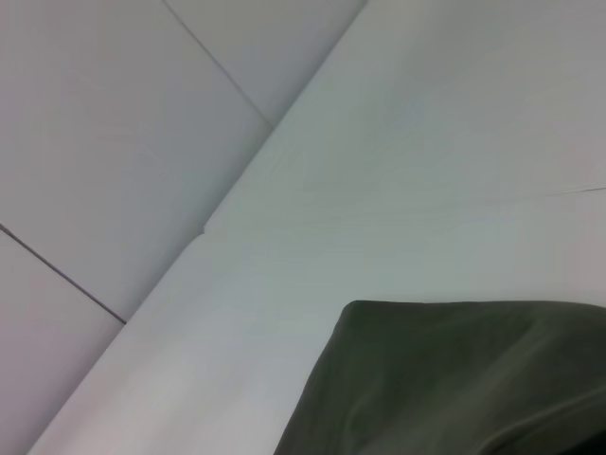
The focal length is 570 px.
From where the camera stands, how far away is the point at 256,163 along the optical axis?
0.869m

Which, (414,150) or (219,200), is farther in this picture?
(219,200)

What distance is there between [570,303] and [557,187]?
0.350ft

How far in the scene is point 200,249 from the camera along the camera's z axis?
77.3cm

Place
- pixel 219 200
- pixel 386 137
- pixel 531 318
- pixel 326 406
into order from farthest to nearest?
pixel 219 200
pixel 386 137
pixel 326 406
pixel 531 318

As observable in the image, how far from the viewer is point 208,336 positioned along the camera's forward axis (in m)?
0.590

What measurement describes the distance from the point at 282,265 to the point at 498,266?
25.5 cm

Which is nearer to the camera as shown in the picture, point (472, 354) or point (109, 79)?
point (472, 354)

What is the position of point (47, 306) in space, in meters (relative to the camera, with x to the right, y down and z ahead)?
(-0.326, 0.096, 0.725)

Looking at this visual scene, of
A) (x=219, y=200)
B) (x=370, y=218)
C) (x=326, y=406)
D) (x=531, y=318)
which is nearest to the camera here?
(x=531, y=318)

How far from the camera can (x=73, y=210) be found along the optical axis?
74.3cm

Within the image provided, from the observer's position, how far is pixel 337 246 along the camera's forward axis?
543 mm

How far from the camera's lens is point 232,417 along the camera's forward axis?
467 millimetres

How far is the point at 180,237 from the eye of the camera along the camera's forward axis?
837 millimetres

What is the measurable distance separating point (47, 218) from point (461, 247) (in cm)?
53.2

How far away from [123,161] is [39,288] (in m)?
0.196

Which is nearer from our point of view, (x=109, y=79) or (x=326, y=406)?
(x=326, y=406)

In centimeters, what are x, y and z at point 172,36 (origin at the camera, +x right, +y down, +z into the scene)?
(-19.4, -27.7, 82.8)

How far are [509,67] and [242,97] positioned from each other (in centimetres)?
45.8

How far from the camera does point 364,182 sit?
598 mm

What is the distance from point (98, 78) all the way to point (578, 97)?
58.2 cm

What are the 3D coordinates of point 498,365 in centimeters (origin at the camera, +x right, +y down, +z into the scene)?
(10.8, 7.7, 32.9)

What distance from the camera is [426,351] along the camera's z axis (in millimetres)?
371
